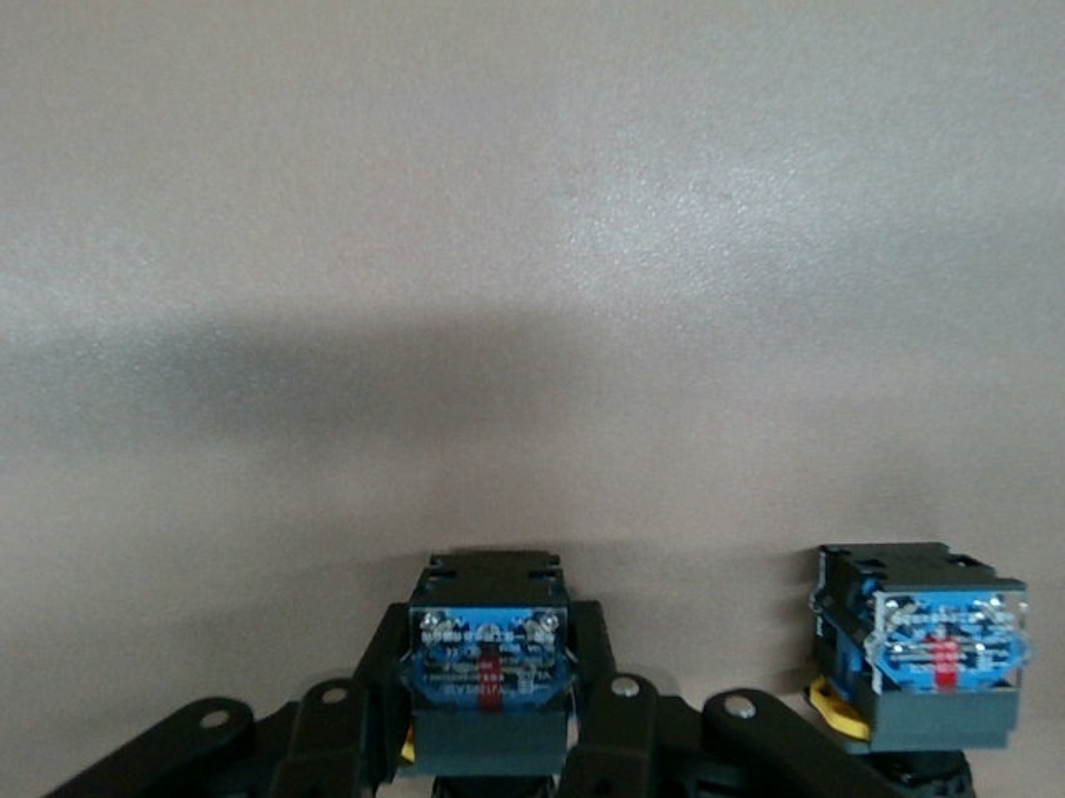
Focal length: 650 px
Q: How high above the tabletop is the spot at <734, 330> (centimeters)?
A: 0.0
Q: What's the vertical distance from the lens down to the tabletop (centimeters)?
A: 15.4
